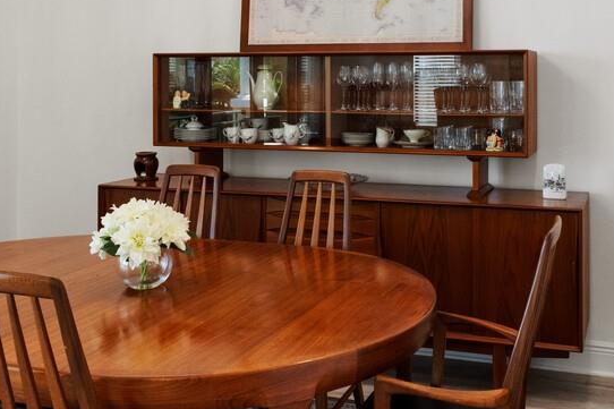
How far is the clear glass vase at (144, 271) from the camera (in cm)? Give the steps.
Edge pixels: (118, 267), (177, 252)
True size: about 17.0 cm
Size in the image = sqrt((177 - 118)^2 + (267 - 252)^2) = 61 px
Focal length: about 850 px
Distance from the camera = focal length * true size / size in the image = 850 * 17.0 / 61 = 236.9 cm
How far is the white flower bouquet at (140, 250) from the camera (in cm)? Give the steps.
Edge pixels: (176, 209), (125, 286)
True size: about 25.3 cm
Size in the image = sqrt((176 - 125)^2 + (286 - 209)^2) = 92 px
Distance from the camera = focal length * true size / size in the image = 850 * 25.3 / 92 = 233.8 cm
